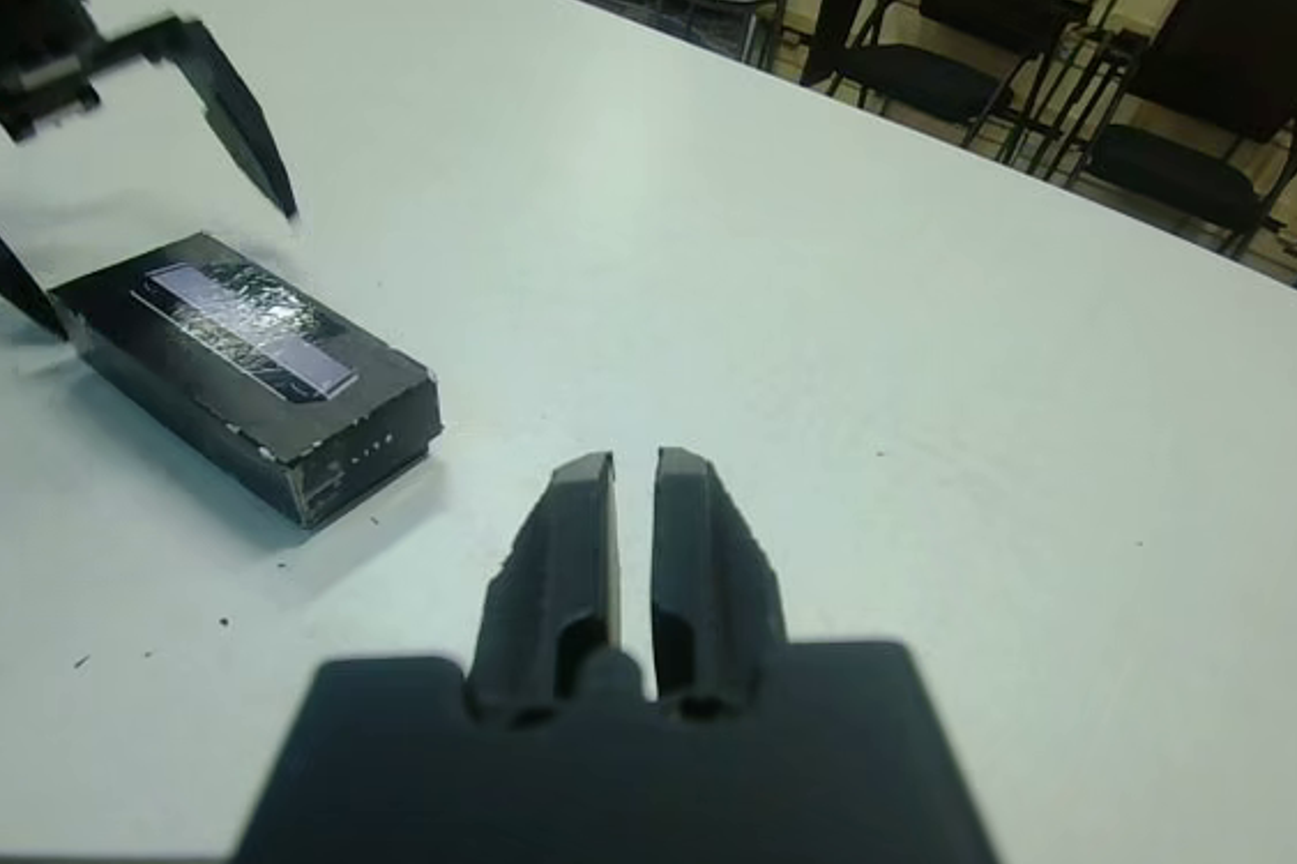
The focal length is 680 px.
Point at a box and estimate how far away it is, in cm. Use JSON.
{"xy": [314, 411], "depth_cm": 19.5}
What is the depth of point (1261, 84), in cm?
200.2
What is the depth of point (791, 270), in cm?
36.1
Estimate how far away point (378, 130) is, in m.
0.396
